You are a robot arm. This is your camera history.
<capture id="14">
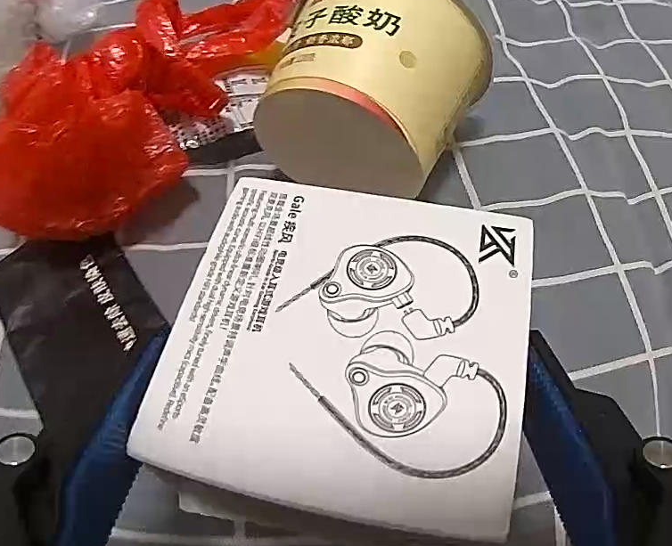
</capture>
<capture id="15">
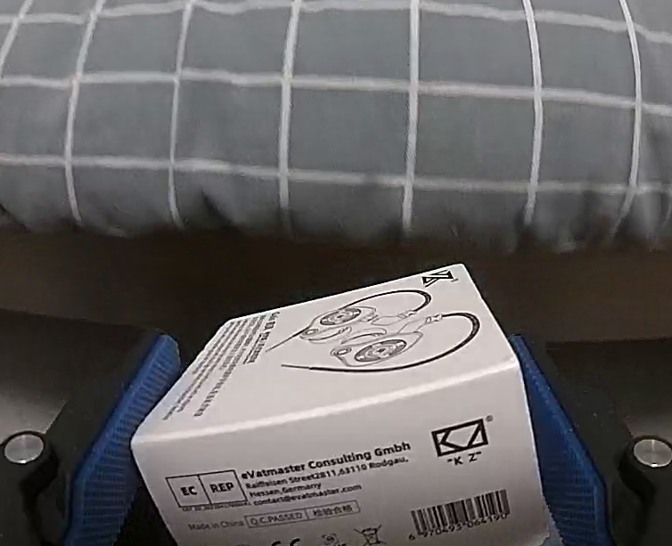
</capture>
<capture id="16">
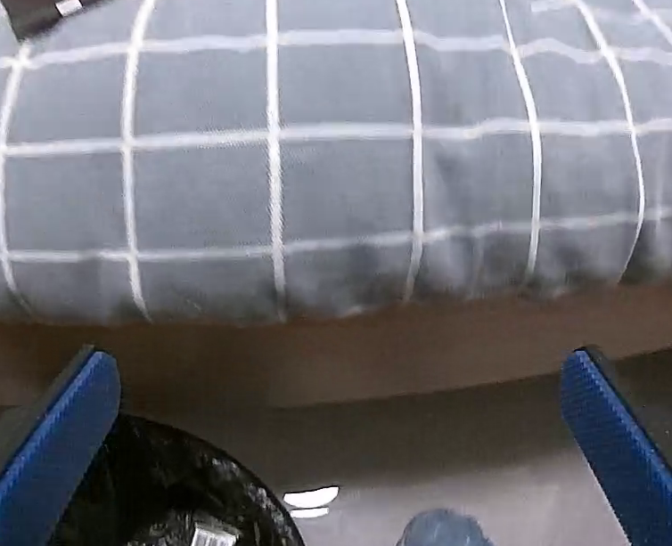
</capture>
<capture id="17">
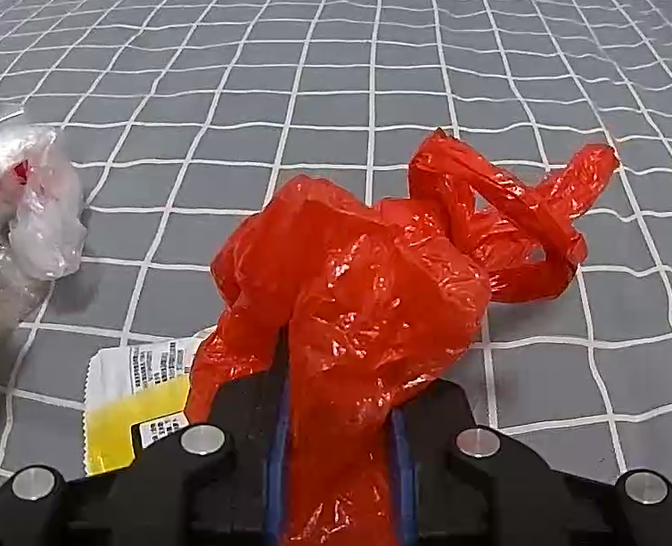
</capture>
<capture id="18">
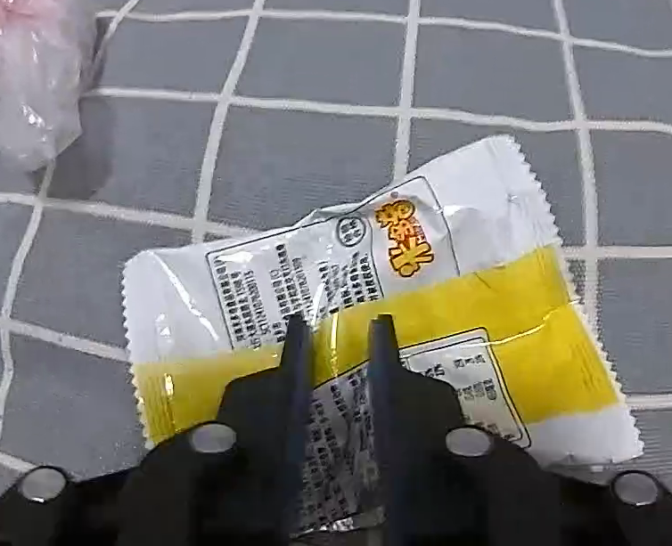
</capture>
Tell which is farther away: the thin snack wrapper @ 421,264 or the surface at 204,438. the thin snack wrapper @ 421,264
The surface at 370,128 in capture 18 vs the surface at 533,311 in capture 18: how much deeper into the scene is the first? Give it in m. 0.030m
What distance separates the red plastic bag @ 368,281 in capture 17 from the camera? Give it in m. 0.102m
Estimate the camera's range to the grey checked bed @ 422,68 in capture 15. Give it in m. 0.198m
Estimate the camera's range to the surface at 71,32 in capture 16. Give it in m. 0.176m
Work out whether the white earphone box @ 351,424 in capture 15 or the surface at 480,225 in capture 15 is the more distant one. the surface at 480,225 in capture 15
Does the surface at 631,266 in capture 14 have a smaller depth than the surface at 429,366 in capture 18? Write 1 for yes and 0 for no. 0
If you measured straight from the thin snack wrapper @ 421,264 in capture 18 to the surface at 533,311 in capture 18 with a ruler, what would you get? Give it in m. 0.026m
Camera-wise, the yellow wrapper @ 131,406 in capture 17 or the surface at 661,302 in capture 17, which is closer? the yellow wrapper @ 131,406 in capture 17
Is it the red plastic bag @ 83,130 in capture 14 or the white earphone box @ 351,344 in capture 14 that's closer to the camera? the white earphone box
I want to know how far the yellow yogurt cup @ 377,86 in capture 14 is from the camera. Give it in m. 0.160m
